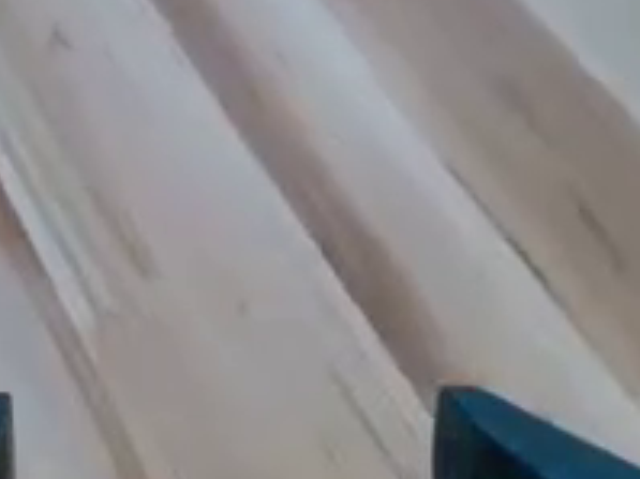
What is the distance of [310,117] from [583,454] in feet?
0.805

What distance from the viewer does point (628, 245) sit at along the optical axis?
0.924 ft

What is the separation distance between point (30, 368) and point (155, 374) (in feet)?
0.182

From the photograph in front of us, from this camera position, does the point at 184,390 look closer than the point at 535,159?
No

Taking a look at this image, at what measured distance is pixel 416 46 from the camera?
0.319 meters

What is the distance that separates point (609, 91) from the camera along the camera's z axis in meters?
0.292

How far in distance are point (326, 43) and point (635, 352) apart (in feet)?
0.426

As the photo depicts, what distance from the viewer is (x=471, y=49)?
31.1cm

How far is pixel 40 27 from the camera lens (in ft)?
1.283

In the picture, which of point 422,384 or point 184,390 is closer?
point 422,384

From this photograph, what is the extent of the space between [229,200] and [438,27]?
83mm

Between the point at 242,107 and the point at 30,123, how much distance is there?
94 mm

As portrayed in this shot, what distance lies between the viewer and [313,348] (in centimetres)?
31.5

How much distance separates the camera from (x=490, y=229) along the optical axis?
298 millimetres

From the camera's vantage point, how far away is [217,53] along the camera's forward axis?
13.83 inches

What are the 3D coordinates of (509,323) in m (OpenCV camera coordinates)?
(0.049, 0.022, 0.291)

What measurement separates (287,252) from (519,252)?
7.0 cm

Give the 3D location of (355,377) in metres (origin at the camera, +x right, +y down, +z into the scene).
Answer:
(0.009, 0.040, 0.307)

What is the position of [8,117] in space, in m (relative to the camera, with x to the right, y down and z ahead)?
(-0.121, -0.047, 0.390)

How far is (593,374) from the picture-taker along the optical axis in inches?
11.00
